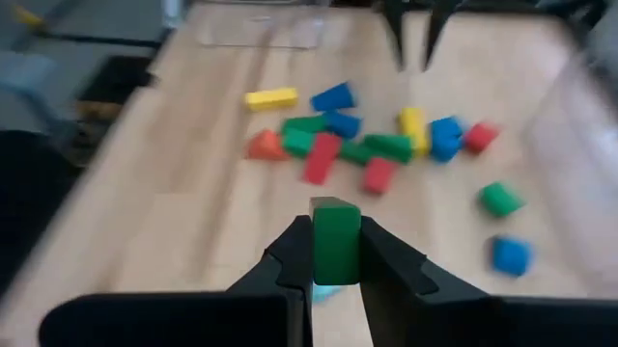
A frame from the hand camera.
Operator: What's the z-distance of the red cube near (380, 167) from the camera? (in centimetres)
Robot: 37.1 centimetres
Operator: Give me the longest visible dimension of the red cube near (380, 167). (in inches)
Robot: 1.7 inches
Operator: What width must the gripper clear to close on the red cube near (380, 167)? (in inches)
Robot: 1.2 inches
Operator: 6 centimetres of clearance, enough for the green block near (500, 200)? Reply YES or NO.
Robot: YES
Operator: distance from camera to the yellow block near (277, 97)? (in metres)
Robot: 0.450 metres
